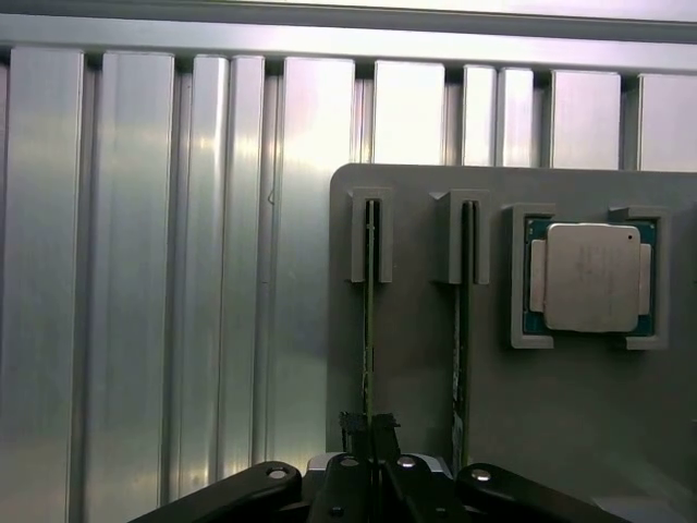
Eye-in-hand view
Taking depth into account, what's the distance between the spot at pixel (97, 75) and the spot at pixel (671, 68)? I need it in inches. Roughly is fine. Around 10 inches.
Work out how far the spot at pixel (498, 316) is from the camera's viewpoint. I need it in inches. Roughly is fine. 7 inches from the camera.
Give an estimate of the distance between the spot at pixel (659, 482) and the spot at pixel (498, 316). I need it in inches. Roughly is fine. They're about 4 inches apart.
Determine whether the spot at pixel (466, 143) is located at a distance greater than 11 inches from the camera. nope
distance from the spot at pixel (76, 236) to the spot at pixel (466, 143)? I need it in inches. Roughly is fine. Best guess: 7 inches.
Depth estimate for the spot at pixel (671, 68), please. I need it in inches. Roughly is fine. Roughly 8 inches from the viewpoint.
